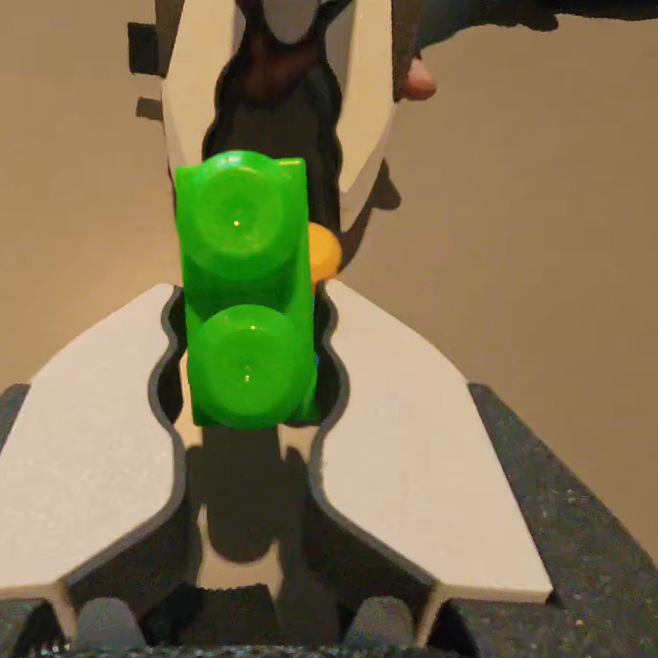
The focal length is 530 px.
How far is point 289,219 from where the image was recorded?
4.26 inches

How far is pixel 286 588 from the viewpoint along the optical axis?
20.9 cm

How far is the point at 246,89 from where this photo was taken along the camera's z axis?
0.914 ft

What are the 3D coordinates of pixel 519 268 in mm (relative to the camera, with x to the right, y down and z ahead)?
(94, -31, 291)

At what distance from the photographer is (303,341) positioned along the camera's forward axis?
113 mm

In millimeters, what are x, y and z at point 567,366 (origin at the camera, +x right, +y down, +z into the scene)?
(111, 18, 275)

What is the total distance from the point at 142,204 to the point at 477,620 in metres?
0.246

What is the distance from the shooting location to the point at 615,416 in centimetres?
27.0

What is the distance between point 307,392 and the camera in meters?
0.123

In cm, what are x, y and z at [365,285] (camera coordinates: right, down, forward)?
(1.5, -2.1, 26.8)

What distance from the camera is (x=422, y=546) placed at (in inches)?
2.69

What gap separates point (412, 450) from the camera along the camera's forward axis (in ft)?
0.270

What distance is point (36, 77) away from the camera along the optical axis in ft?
0.895
